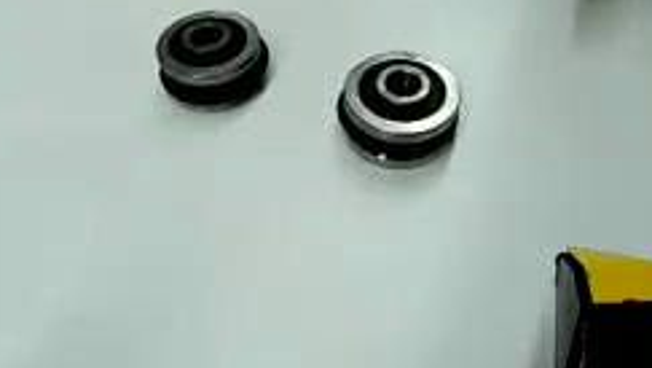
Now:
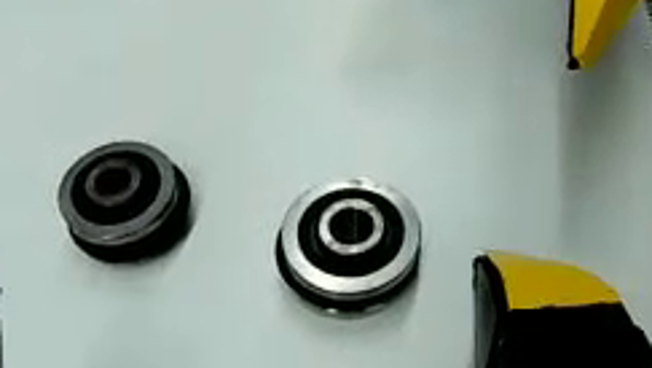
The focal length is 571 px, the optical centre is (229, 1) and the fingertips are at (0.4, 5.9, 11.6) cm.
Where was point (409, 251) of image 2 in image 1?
[449, 109]
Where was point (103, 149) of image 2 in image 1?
[197, 14]
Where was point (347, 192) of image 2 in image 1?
[401, 60]
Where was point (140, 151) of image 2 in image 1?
[230, 18]
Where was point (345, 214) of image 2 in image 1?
[398, 75]
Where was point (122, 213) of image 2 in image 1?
[212, 59]
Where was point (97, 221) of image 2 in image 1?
[190, 64]
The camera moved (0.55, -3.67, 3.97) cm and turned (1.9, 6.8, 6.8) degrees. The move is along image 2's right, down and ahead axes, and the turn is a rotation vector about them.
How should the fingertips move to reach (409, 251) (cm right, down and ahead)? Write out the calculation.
Match in image 1: (449, 109)
Lens distortion: too large to triangulate
Depth: about 14.5 cm
Right of the camera: about 5.1 cm
Down from the camera: about 7.1 cm
Offset = (right, down, depth) - fingertips = (5.1, 7.1, 14.5) - (0.4, 5.9, 11.6) = (4.7, 1.2, 2.9) cm
Between the fingers? no
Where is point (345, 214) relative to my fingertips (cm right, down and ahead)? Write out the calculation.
Match in image 1: (398, 75)
Lens distortion: too large to triangulate
Depth: about 15.8 cm
Right of the camera: about 3.4 cm
Down from the camera: about 6.3 cm
Offset = (right, down, depth) - fingertips = (3.4, 6.3, 15.8) - (0.4, 5.9, 11.6) = (3.0, 0.4, 4.2) cm
Between the fingers? no
